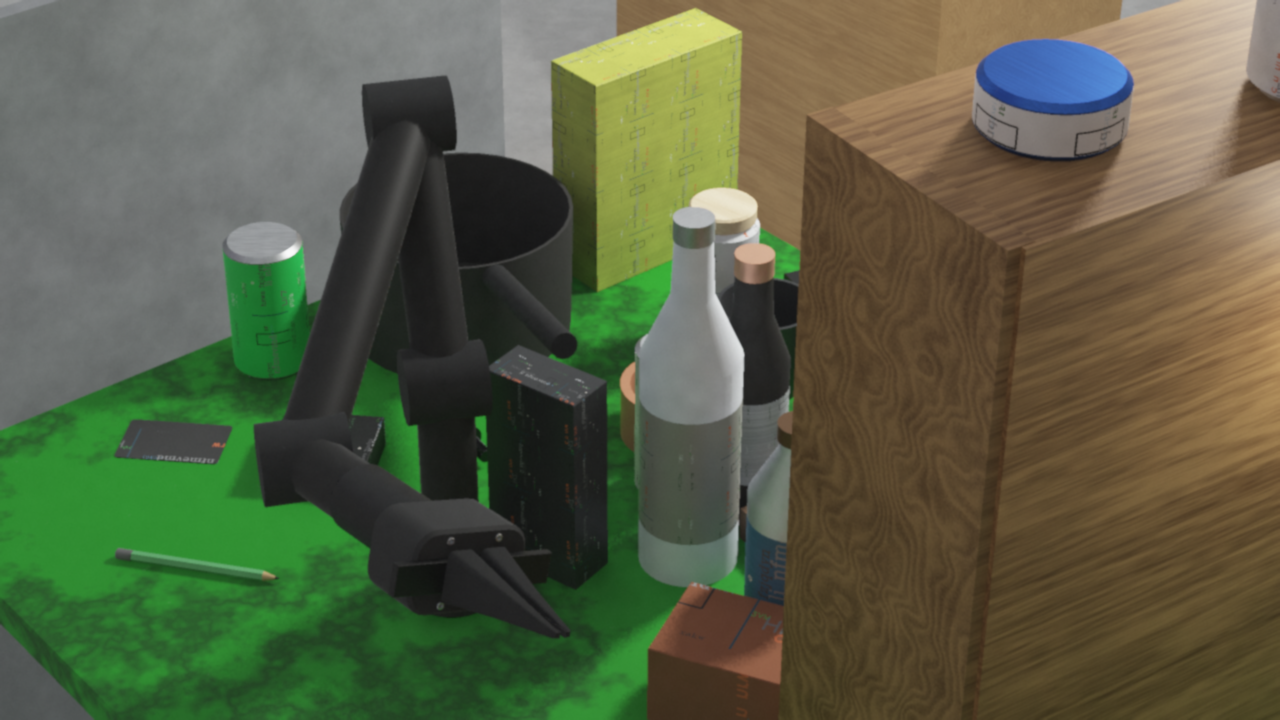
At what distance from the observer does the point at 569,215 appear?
2.106 metres

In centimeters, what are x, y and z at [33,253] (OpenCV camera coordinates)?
(-56.4, -9.9, 229.4)

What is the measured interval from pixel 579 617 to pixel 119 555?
0.359 meters

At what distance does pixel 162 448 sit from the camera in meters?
2.015

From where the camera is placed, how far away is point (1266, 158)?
4.358 ft

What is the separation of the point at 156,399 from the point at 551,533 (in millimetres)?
419

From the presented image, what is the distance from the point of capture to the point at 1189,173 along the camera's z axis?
1.314 meters

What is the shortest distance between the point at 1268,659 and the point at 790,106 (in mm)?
2269

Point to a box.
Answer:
(643, 138)

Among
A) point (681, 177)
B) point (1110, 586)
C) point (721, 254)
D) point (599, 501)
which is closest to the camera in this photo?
point (1110, 586)

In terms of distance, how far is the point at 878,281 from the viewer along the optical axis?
53.37 inches

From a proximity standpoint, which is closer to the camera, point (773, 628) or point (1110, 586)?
point (1110, 586)

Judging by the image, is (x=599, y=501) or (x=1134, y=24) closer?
(x=1134, y=24)

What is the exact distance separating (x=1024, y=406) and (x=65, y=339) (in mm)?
1296

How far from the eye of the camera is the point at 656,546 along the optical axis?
1.859m

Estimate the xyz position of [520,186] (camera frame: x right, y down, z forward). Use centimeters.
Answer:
(-10.6, -15.4, 219.6)

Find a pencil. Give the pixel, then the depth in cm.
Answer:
[193,565], 187.7 cm

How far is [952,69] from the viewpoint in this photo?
3.499m

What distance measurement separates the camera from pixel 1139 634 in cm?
147.2
